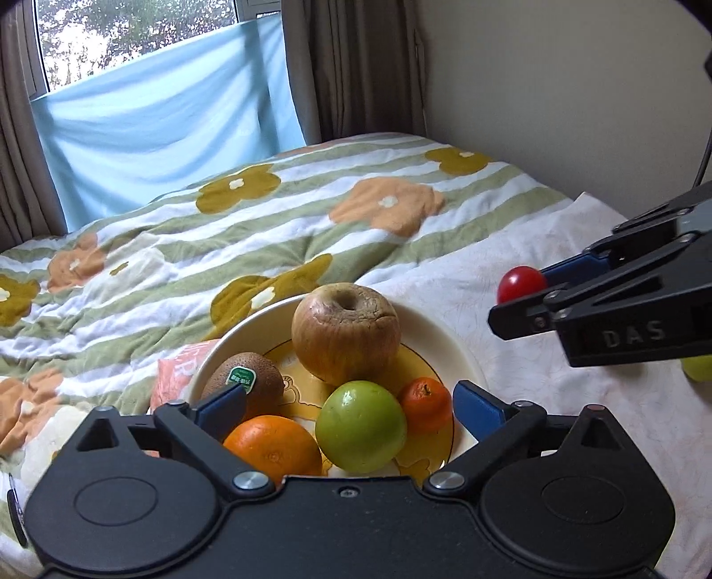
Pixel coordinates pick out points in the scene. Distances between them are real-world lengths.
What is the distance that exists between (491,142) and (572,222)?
885 millimetres

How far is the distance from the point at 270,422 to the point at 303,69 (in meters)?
1.357

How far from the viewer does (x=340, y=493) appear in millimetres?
61

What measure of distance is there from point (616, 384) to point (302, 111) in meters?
1.420

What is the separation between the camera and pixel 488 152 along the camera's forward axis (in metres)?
1.105

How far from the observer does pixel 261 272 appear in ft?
2.162

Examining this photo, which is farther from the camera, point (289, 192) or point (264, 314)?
point (289, 192)

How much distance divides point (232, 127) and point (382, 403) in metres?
1.422

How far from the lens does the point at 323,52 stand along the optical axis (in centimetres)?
104.0

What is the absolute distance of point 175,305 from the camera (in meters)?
0.616

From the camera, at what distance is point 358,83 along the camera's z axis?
3.861ft

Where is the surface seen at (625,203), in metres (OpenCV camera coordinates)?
(0.808, -0.309, 0.681)

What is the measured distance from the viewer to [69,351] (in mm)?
555

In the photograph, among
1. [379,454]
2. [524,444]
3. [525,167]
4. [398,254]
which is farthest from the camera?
[525,167]

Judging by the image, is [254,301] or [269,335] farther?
[254,301]

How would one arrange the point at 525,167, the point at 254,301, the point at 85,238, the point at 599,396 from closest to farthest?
the point at 599,396
the point at 254,301
the point at 85,238
the point at 525,167

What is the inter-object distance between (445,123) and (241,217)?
984 mm

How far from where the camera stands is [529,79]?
29.91 inches

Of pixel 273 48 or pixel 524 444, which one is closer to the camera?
pixel 524 444

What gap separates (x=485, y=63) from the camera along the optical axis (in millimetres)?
868

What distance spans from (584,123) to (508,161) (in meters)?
0.374

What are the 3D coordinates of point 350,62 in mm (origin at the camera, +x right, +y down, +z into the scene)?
(5, -1026, 1102)

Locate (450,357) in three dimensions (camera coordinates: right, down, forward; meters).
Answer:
(0.070, 0.033, 0.221)
